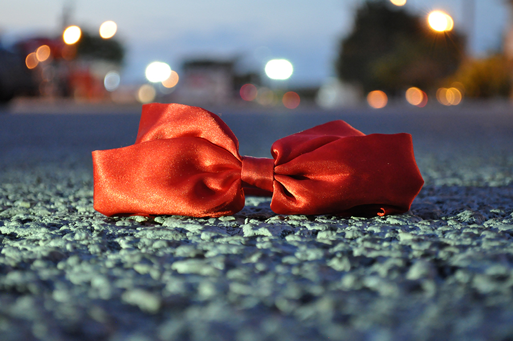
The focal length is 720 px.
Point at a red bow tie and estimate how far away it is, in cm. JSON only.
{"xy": [222, 176], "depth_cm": 25.9}
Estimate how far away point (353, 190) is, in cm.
25.9
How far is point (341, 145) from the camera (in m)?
0.259
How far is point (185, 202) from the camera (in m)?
0.259
